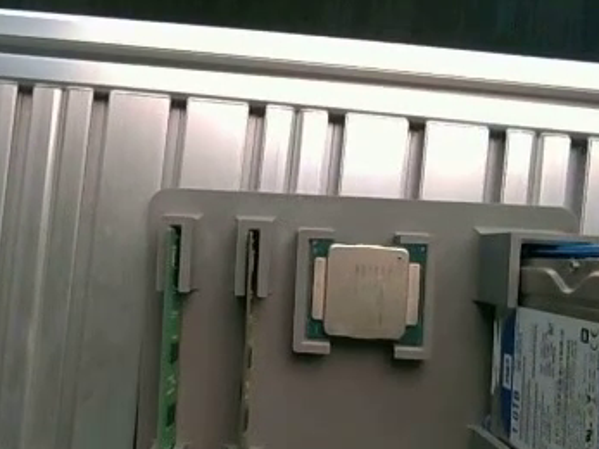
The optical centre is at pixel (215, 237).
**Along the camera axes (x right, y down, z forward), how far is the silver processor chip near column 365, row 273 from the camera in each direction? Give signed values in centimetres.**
(6.9, 1.7, 31.6)

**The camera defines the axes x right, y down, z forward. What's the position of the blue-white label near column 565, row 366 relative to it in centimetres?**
(12.8, 4.8, 24.8)

